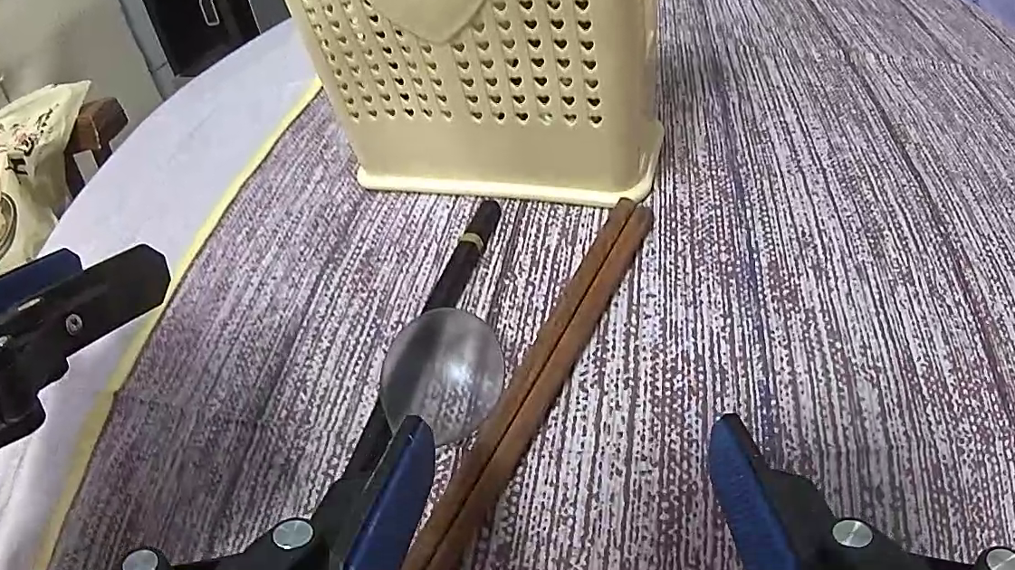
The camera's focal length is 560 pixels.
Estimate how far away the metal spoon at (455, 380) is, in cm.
16.2
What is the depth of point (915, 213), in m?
0.19
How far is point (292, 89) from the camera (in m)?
0.33
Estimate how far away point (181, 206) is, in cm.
25.8
